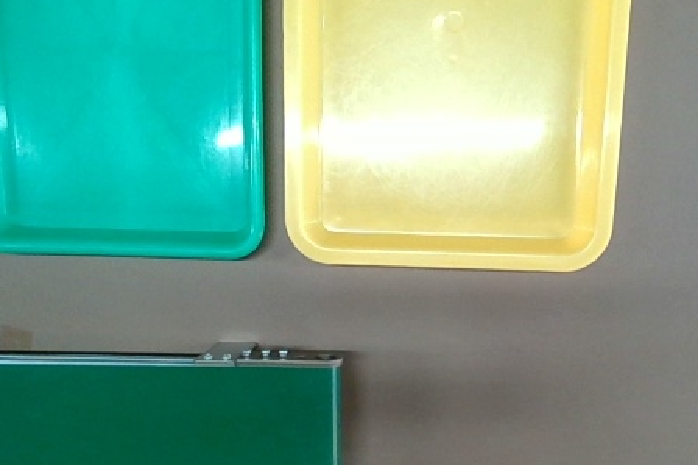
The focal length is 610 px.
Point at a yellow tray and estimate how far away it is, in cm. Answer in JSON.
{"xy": [454, 63], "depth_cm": 49.0}
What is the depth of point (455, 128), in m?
0.500
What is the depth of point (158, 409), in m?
0.477
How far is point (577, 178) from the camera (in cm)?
50.4
